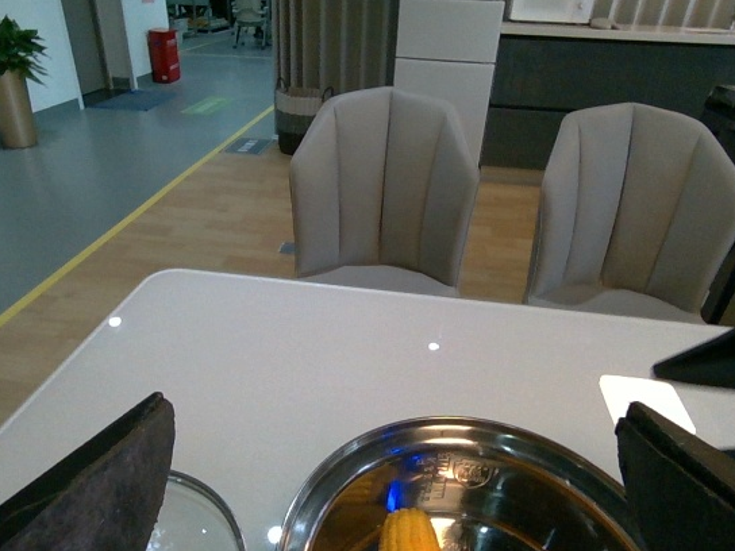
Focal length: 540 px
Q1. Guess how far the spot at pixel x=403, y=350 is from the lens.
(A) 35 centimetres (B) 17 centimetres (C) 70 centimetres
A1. (C)

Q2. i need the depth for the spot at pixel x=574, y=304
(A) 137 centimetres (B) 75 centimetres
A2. (A)

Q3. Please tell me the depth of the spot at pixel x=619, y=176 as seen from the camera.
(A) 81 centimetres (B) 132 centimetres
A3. (B)

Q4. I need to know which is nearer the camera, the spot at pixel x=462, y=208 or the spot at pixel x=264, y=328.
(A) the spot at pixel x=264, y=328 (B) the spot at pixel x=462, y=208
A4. (A)

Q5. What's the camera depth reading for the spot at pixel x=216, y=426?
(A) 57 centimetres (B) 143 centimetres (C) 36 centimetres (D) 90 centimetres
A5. (A)

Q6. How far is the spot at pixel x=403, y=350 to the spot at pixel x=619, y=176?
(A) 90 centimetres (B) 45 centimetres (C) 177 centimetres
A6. (A)

